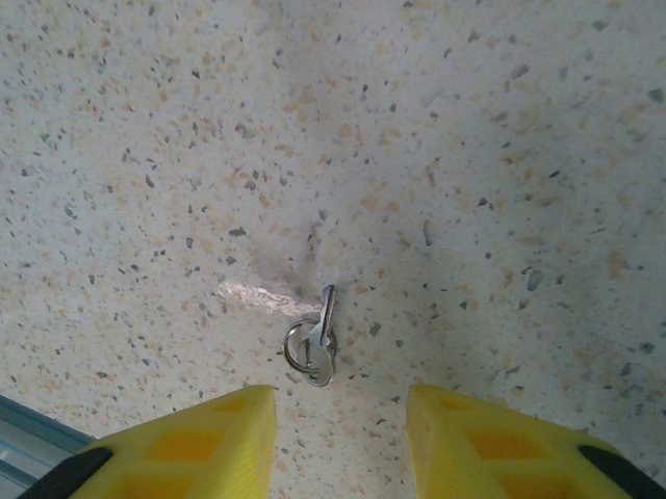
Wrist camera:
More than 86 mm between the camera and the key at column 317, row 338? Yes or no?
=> yes
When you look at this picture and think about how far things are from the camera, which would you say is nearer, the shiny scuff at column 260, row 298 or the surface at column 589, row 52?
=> the surface at column 589, row 52
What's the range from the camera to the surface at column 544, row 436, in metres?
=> 0.067 m
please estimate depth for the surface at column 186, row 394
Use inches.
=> 5.5 in
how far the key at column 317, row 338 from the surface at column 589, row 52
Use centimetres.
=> 9.2 cm
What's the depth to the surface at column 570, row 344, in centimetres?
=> 9.4 cm
